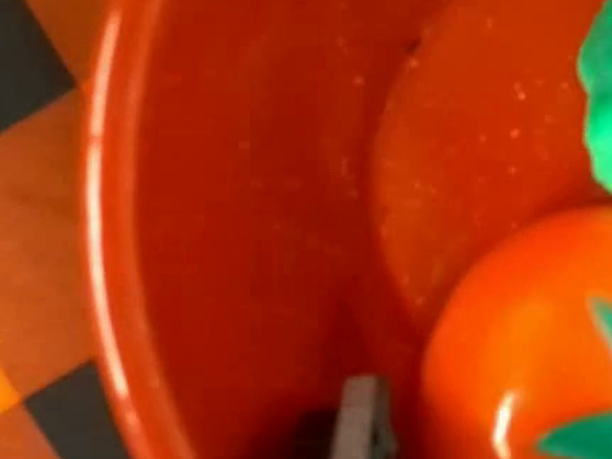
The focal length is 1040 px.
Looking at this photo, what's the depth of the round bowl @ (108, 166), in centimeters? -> Maybe 14.6 cm.
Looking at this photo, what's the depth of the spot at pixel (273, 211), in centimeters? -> Maybe 17.1 cm.
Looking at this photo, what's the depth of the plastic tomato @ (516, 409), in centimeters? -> Maybe 15.0 cm.
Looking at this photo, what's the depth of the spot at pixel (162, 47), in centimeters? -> Maybe 14.6 cm.
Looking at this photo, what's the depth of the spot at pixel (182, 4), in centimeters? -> Maybe 14.6 cm.
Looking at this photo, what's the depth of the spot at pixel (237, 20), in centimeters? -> Maybe 15.6 cm.
